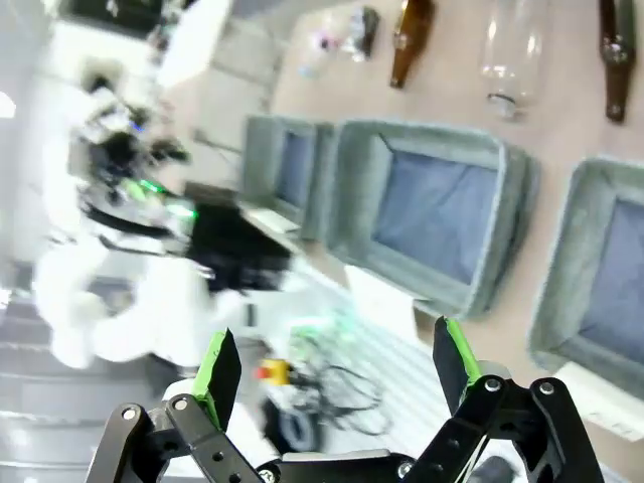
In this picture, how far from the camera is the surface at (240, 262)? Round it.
Approx. 234 centimeters
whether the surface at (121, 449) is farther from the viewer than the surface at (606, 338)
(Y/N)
N
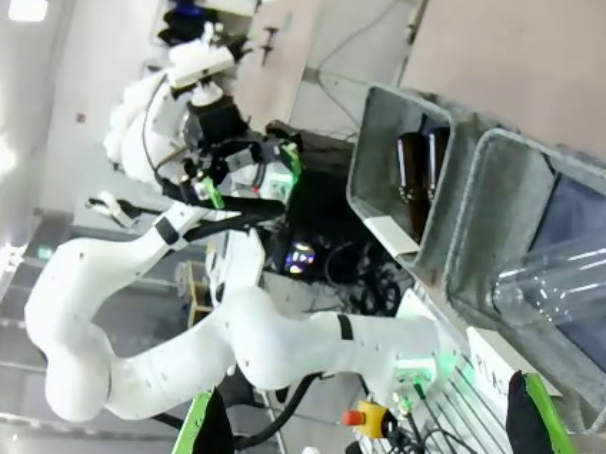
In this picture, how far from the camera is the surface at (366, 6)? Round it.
Approx. 186 centimeters
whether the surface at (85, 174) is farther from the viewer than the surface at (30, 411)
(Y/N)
Y
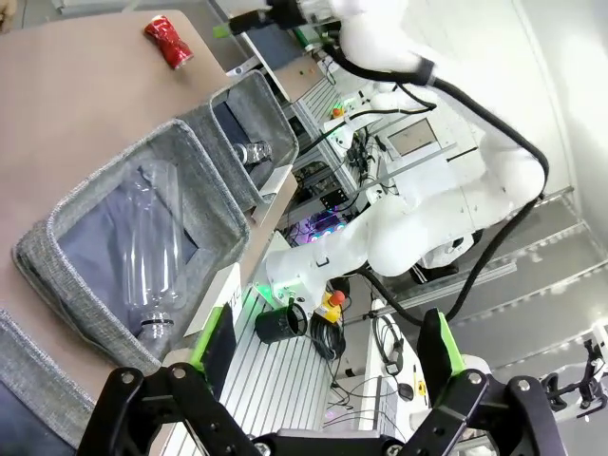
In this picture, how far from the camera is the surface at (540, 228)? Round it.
Approx. 309 centimeters
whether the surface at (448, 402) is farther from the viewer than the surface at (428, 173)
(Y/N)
N
